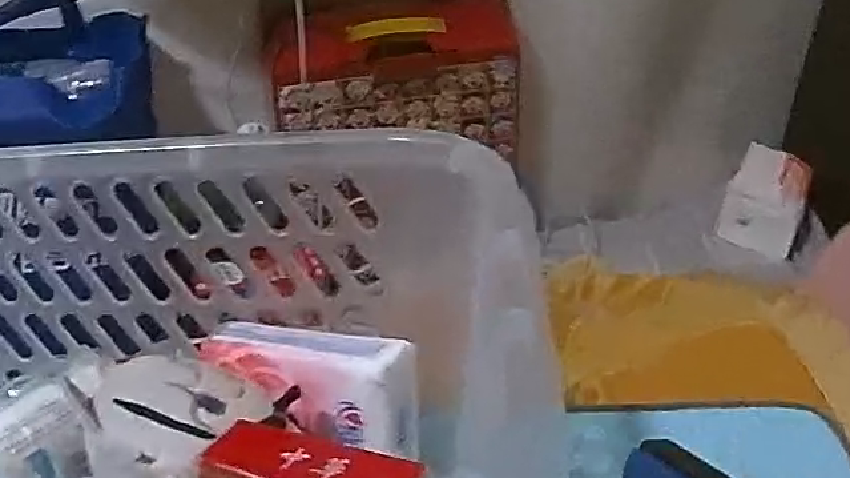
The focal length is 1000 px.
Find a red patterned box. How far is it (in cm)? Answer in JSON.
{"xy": [397, 61], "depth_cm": 101.0}
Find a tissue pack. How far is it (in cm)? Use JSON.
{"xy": [323, 374], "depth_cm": 33.6}
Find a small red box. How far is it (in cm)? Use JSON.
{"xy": [310, 468], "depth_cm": 24.8}
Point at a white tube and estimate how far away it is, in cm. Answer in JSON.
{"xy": [44, 428], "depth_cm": 34.7}
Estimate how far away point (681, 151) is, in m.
1.192
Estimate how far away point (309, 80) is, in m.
1.005
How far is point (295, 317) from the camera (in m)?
0.376
